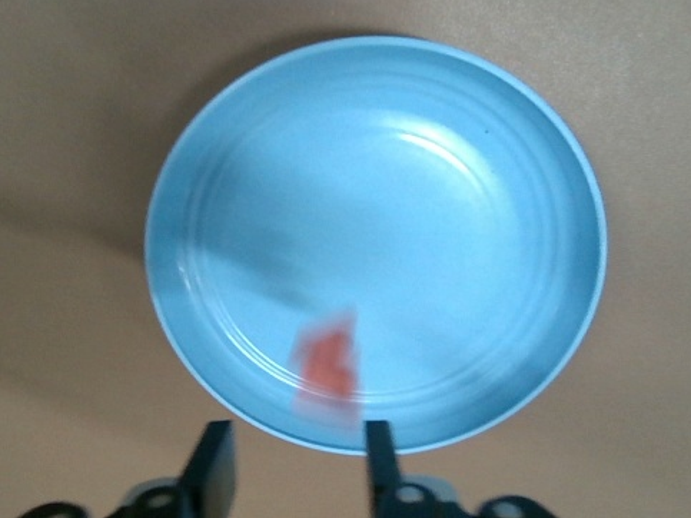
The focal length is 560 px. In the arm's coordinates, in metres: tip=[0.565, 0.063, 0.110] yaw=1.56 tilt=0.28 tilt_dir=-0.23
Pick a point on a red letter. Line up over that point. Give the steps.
Red letter: at (328, 365)
Where the gripper would land: (322, 287)
Error right in the image: about 0.002 m
Error up in the image: about -0.043 m
Image right, in the arm's axes = (cos(yaw), sin(yaw)) = (cos(1.56), sin(1.56)) = (0.011, 1.000)
Image up, in the arm's axes = (-sin(yaw), cos(yaw)) = (-1.000, 0.011)
Move = error right * image right + error up * image up = 0.002 * (0.011, 1.000) + (-0.043) * (-1.000, 0.011) = (0.043, 0.002) m
Target = tip + move = (0.565, 0.063) + (0.043, 0.002) = (0.608, 0.065) m
Distance to move = sqrt(0.043^2 + 0.002^2) = 0.043 m
Lined up to begin with (within 0.02 m)? 0.043 >= 0.02, so no
